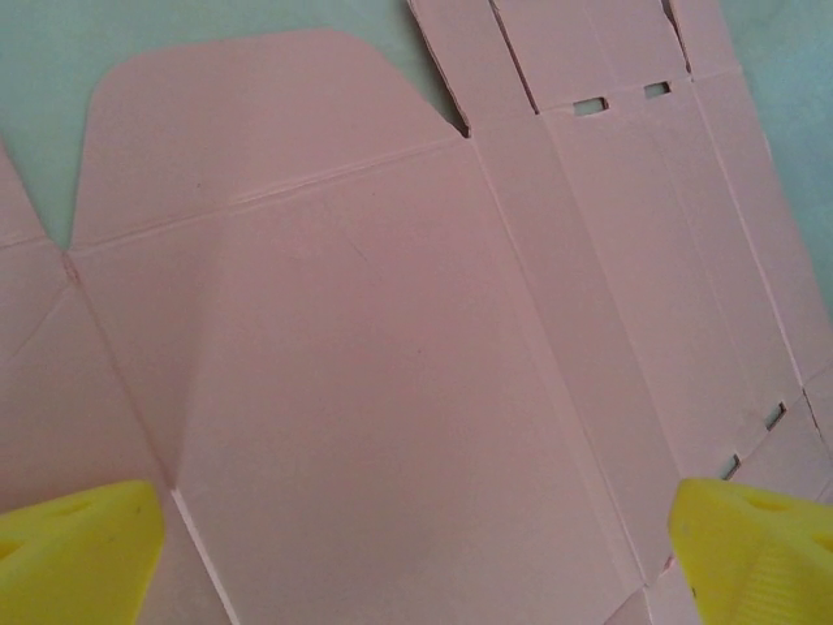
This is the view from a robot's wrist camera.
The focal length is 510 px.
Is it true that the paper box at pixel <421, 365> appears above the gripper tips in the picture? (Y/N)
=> Y
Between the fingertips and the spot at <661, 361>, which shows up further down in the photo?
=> the fingertips
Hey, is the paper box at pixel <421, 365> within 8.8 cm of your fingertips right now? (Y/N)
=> Y
